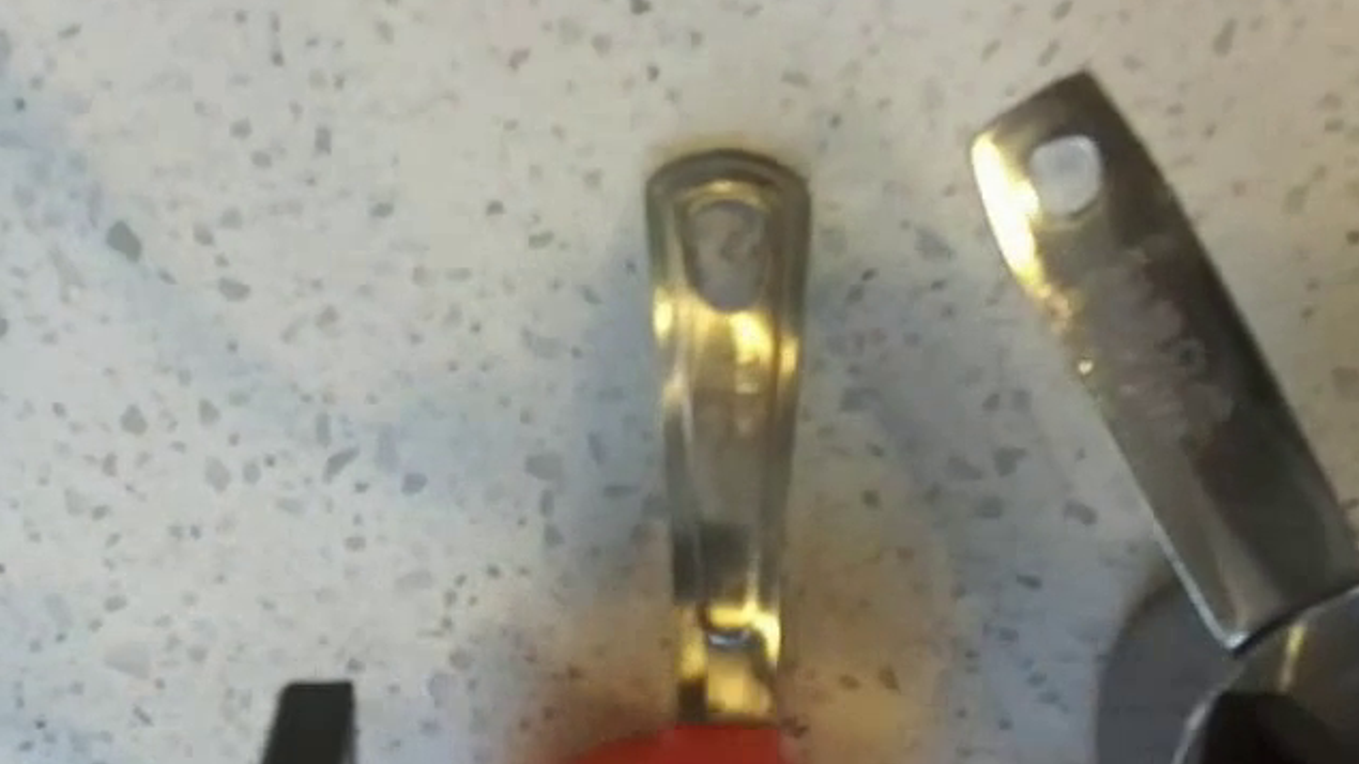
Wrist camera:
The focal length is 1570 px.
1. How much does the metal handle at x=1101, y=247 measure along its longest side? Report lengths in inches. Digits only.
2.6
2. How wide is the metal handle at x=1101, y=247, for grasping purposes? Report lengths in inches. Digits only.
0.7
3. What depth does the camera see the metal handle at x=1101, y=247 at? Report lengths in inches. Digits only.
6.8
